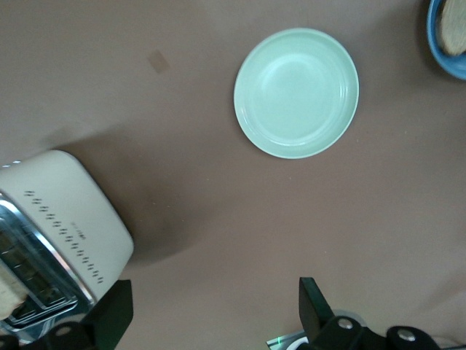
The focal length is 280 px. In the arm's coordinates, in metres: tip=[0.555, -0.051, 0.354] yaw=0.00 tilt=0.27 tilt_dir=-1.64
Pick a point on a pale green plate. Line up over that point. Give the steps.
Pale green plate: at (296, 87)
Spot straight below the gripper: (232, 142)
Gap right in the picture ≈ 0.107 m
Gap up in the picture ≈ 0.091 m
Picture right, in the arm's axes = (cos(yaw), sin(yaw)) = (cos(0.00), sin(0.00)) = (1.000, 0.000)
Picture up, in the arm's axes = (-sin(yaw), cos(yaw)) = (0.000, 1.000)
Move = gap right × picture right + gap up × picture up = 0.107 × (1.000, 0.000) + 0.091 × (0.000, 1.000) = (0.107, 0.091) m
New position = tip + move = (0.555, -0.051) + (0.107, 0.091) = (0.662, 0.040) m
Distance to move = √(0.107² + 0.091²) = 0.140 m
Already lined up (within 0.02 m)? 0.140 ≥ 0.02, so no
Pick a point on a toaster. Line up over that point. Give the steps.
Toaster: at (67, 242)
Spot straight below the gripper: (232, 142)
Gap right in the picture ≈ -0.227 m
Gap up in the picture ≈ -0.097 m
Picture right, in the arm's axes = (cos(yaw), sin(yaw)) = (cos(0.00), sin(0.00)) = (1.000, 0.000)
Picture up, in the arm's axes = (-sin(yaw), cos(yaw)) = (0.000, 1.000)
Move = gap right × picture right + gap up × picture up = -0.227 × (1.000, 0.000) + (-0.097) × (0.000, 1.000) = (-0.227, -0.097) m
New position = tip + move = (0.555, -0.051) + (-0.227, -0.097) = (0.328, -0.148) m
Distance to move = √((-0.227)² + (-0.097)²) = 0.247 m
Already lined up (within 0.02 m)? 0.247 ≥ 0.02, so no
